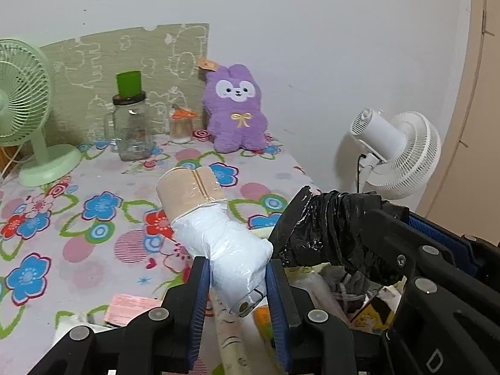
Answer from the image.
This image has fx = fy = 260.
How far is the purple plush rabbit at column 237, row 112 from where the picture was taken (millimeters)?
552 mm

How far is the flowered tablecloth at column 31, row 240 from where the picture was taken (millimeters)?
333 mm

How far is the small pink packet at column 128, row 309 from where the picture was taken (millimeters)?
257 mm

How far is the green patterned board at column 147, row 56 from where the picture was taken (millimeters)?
543 mm

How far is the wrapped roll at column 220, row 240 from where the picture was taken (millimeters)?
122 mm

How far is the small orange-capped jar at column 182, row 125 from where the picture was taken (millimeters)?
584 mm

